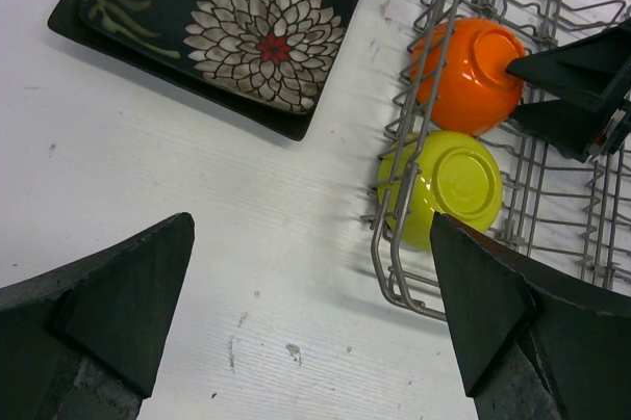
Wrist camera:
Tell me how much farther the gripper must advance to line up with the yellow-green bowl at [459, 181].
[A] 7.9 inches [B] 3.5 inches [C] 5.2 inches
C
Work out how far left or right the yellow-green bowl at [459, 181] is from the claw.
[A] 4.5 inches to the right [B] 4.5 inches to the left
A
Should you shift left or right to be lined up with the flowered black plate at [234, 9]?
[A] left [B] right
A
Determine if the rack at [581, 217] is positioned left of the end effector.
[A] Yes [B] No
B
